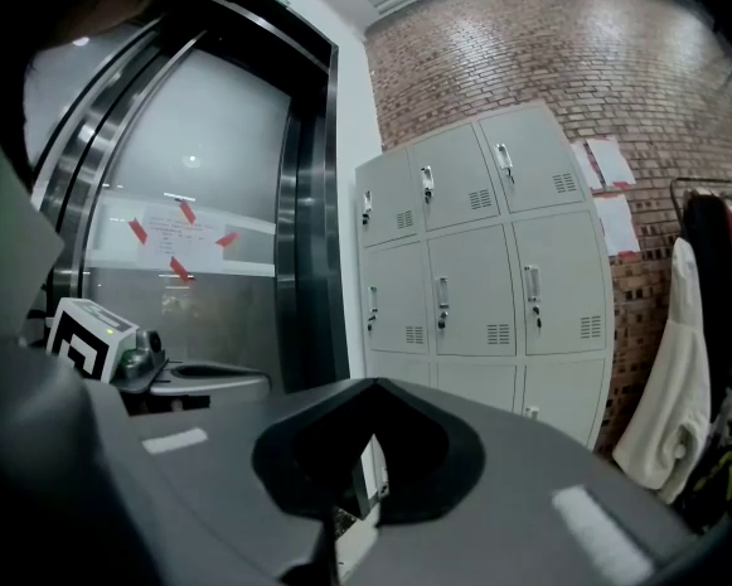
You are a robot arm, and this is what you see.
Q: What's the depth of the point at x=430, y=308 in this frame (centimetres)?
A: 64.3
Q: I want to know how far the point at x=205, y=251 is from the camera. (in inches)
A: 21.7
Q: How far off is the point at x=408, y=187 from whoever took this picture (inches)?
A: 27.3
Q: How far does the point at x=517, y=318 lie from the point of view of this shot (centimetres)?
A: 47.0
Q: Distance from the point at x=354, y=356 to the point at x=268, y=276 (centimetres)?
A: 47.9
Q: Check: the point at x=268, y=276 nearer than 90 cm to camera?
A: yes
